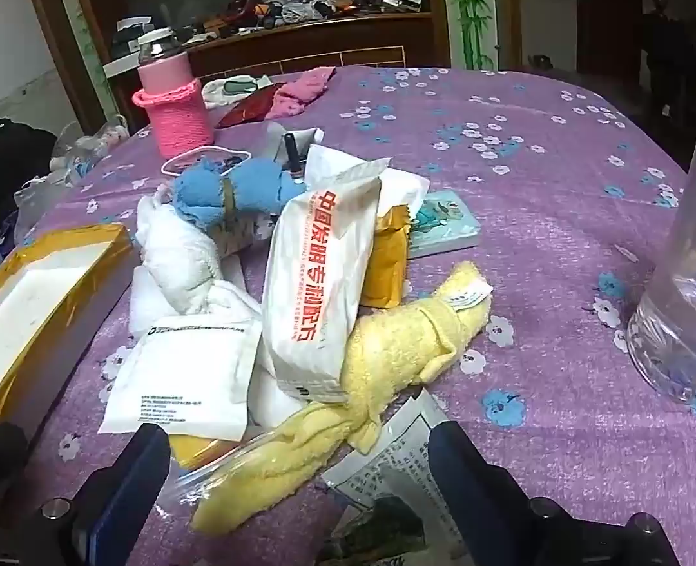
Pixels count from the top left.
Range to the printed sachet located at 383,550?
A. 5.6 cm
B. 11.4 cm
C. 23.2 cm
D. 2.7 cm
B. 11.4 cm
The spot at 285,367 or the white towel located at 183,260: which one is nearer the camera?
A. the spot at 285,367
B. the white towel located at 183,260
A. the spot at 285,367
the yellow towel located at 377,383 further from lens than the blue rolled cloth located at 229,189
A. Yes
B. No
B. No
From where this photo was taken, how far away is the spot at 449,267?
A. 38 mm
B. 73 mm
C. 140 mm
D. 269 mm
D. 269 mm
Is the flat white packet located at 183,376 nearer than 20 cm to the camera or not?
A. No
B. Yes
B. Yes
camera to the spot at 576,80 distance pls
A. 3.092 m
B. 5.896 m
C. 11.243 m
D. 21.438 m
A. 3.092 m
